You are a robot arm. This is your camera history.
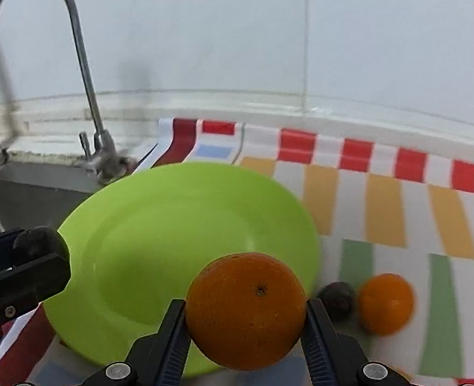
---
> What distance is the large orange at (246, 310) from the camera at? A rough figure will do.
9 cm
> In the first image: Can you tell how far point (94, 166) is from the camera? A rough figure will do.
35 cm
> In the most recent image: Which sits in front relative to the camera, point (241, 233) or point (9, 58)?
point (241, 233)
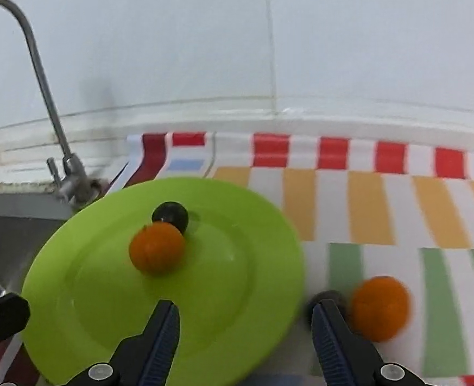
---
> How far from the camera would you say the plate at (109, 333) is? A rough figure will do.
20 cm
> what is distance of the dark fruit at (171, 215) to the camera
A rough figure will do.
27 cm
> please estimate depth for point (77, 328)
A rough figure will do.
20 cm
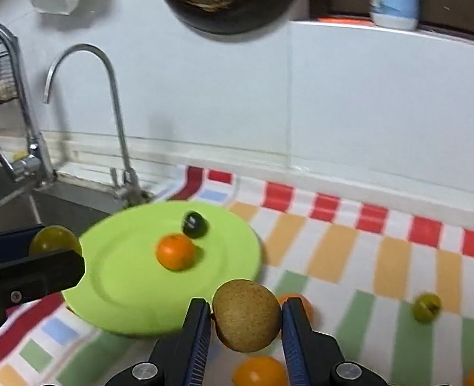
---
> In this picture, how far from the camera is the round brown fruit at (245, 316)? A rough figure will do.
11 cm
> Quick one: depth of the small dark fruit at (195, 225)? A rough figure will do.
39 cm
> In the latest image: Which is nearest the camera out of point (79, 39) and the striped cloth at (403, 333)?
the striped cloth at (403, 333)
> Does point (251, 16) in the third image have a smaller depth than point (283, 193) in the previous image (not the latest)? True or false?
false
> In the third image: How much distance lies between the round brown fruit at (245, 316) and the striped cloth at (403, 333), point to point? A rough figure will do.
23 cm
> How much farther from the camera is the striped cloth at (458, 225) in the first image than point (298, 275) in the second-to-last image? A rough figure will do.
6 cm
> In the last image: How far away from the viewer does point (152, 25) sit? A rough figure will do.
47 cm
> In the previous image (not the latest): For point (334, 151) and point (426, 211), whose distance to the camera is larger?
point (334, 151)
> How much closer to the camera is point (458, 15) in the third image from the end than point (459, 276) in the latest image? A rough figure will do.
5 cm
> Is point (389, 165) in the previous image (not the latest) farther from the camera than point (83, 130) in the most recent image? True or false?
false
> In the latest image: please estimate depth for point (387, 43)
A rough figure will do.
34 cm
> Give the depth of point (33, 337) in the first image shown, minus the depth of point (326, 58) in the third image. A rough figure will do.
-18 cm
